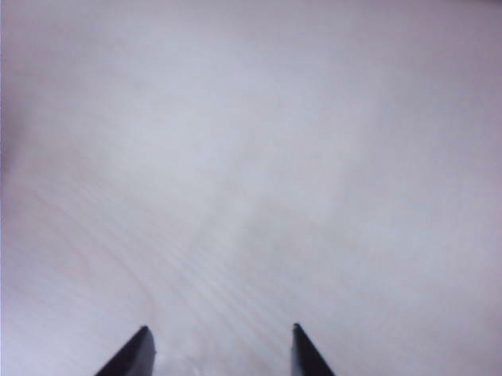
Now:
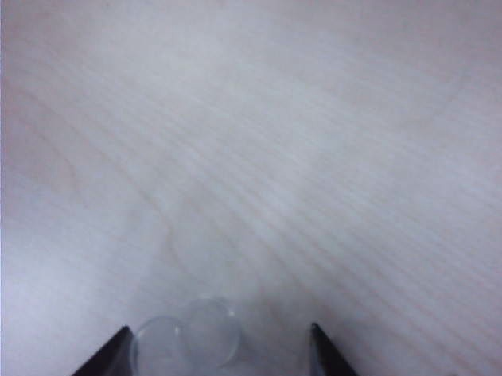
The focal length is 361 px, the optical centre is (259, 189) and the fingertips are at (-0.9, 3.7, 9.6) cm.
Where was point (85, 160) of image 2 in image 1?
[96, 255]
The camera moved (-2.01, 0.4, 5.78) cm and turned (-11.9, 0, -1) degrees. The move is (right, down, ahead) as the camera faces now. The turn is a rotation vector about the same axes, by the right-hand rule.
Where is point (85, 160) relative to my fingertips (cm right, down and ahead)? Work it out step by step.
In image 1: (96, 255)
Lens distortion: small, but the shift is too small to rely on once the turn is undone
Depth ~ 14.2 cm
Right of the camera = (x - centre x) * depth / focal length = (85 - 259) * 14.2 / 361 = -6.8 cm
Down from the camera = (y - centre y) * depth / focal length = (160 - 189) * 14.2 / 361 = -1.1 cm
Offset = (right, down, depth) - fingertips = (-6.8, -1.1, 14.2) - (-0.9, 3.7, 9.6) = (-5.9, -4.8, 4.6) cm
Between the fingers? no
